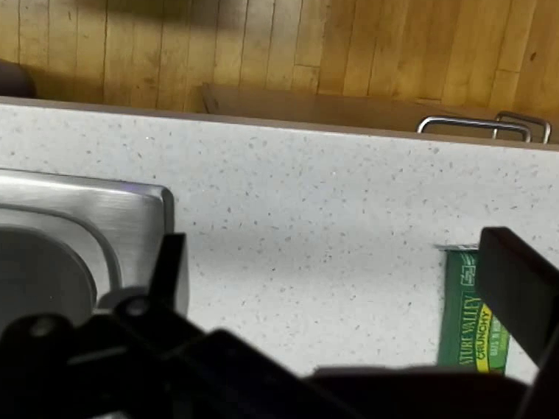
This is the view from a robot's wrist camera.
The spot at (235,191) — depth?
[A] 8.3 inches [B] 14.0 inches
[B]
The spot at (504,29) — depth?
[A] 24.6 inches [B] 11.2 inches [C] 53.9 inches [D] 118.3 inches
[C]
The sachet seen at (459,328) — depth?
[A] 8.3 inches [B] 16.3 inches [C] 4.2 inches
[B]
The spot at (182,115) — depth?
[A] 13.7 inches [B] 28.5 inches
[A]
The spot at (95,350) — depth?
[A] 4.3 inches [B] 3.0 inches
[A]
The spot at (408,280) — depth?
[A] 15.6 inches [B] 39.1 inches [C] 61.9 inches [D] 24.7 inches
[A]
